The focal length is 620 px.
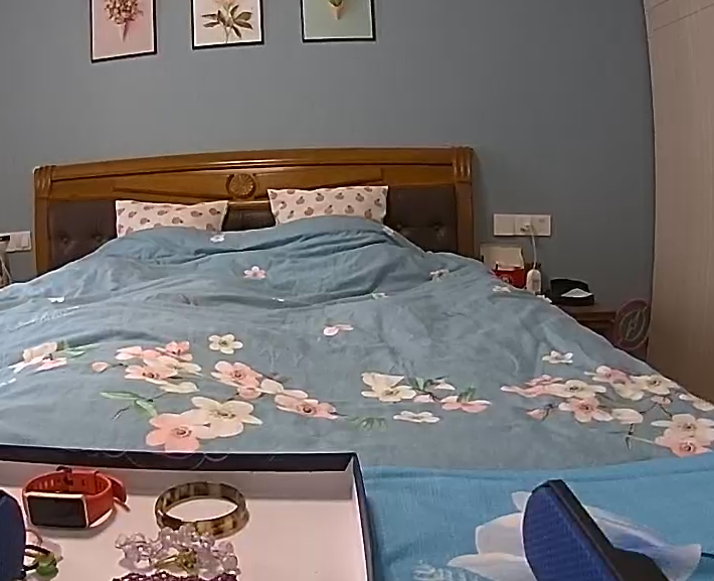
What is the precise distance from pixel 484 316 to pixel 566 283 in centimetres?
130.3

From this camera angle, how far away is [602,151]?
245.6 cm

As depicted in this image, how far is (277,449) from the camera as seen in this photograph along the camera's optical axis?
640mm

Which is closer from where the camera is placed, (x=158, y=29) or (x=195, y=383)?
(x=195, y=383)

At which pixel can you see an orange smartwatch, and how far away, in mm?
(71,499), 348 mm

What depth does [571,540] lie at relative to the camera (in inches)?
3.70

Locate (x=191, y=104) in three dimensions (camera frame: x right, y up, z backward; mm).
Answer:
(-651, 760, -2358)

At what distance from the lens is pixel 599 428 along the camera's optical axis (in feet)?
2.417

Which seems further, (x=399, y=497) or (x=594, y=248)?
(x=594, y=248)

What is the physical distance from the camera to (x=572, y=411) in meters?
0.814

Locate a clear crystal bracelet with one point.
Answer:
(177, 551)

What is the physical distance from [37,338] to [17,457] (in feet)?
2.362

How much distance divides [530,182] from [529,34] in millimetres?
625

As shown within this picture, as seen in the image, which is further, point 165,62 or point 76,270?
point 165,62

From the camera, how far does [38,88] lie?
2312 mm

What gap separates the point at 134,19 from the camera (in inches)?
90.02

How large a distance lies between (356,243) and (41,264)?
1.330m

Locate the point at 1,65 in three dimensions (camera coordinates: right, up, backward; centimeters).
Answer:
(-153.5, 102.8, -228.3)

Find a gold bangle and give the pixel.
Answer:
[202, 510]

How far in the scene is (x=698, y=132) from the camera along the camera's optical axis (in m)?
2.085
